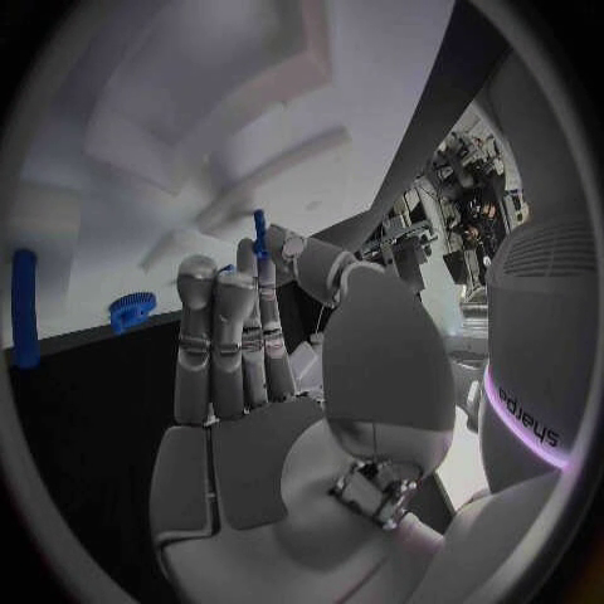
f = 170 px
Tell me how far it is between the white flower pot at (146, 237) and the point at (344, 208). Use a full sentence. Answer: I don't see a white flower pot.
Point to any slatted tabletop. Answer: The camera can't see the slatted tabletop from here.
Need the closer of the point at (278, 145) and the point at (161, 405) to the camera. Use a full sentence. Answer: The point at (278, 145) and the point at (161, 405) differ in depth, and the closer of them is the point at (278, 145).
